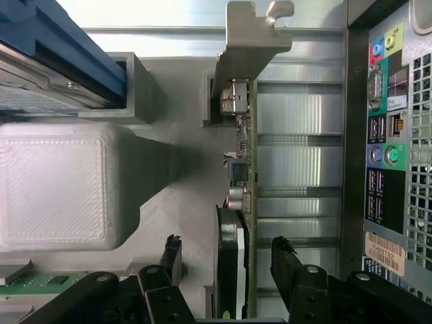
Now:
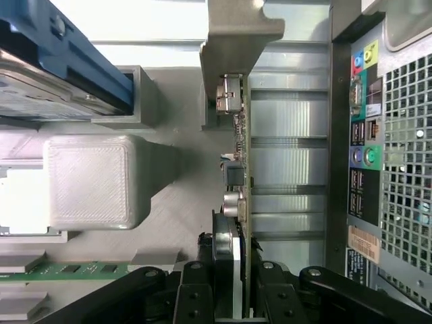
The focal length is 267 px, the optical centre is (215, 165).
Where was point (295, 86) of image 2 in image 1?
[306, 78]
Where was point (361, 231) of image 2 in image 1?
[381, 239]
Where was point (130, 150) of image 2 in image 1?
[109, 144]
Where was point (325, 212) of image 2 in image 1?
[339, 216]
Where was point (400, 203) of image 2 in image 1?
out of view
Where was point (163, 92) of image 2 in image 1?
[160, 85]
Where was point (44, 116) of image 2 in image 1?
[27, 110]
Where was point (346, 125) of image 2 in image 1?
[363, 121]
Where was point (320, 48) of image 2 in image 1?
[334, 36]
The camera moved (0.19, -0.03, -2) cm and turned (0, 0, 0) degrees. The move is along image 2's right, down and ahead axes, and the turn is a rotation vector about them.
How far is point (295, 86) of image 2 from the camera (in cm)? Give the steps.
Same point in image 1: (306, 78)
Lens distortion: small
With the camera's turn undone = (306, 78) rotated by (0, 0, 0) degrees = (306, 78)
Disparity in x = 306 - 295 = 11 px
Pixels from centre = 306 - 215 = 91 px
Depth = (focal length · move right - pixels from centre · move ahead) / disparity = (267 · 0.19 - 91 · (-2)) / 11 = (50.73 - (-182)) / 11 = 232.73 / 11 = 21.2 cm
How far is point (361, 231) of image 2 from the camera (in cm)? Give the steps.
Same point in image 1: (381, 239)
Lens distortion: small
With the camera's turn undone = (381, 239) rotated by (0, 0, 0) degrees = (381, 239)
Disparity in x = 381 - 361 = 20 px
Pixels from centre = 381 - 215 = 166 px
Depth = (focal length · move right - pixels from centre · move ahead) / disparity = (267 · 0.19 - 166 · (-2)) / 20 = (50.73 - (-332)) / 20 = 382.73 / 20 = 19.1 cm
